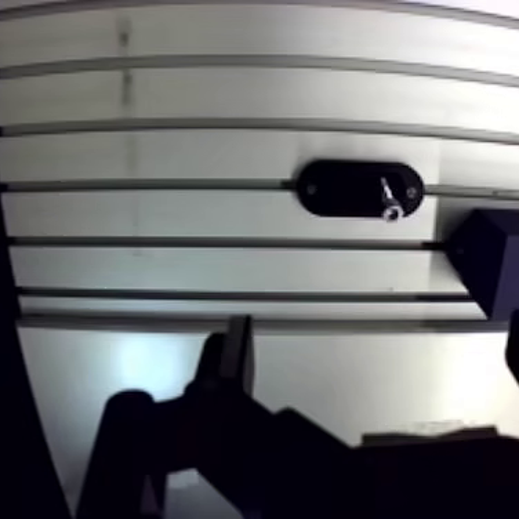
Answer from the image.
Someone sharing the camera's viewpoint is told to glance toward the silver bolt @ (391, 199). With 12 o'clock straight ahead, should they glance nearer 9 o'clock or 3 o'clock?
3 o'clock
To find the black oval holder @ (360, 189) in a copy of this photo rotated 180 degrees, should you look on the right or left?
left
Bucketing x into two bins where bin 0 is the left half, which does the black oval holder @ (360, 189) fall in, column 1 or column 0?
column 1
